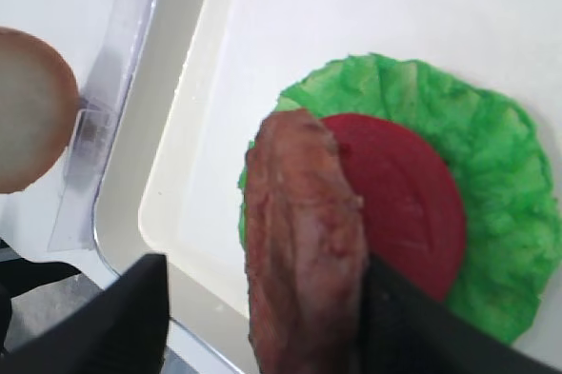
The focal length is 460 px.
Operator: Which lies nearer to the arm's fingertips, the meat patty seen at (307, 247) or the tomato slice seen at (406, 186)?
[A] the meat patty
[B] the tomato slice
Robot: A
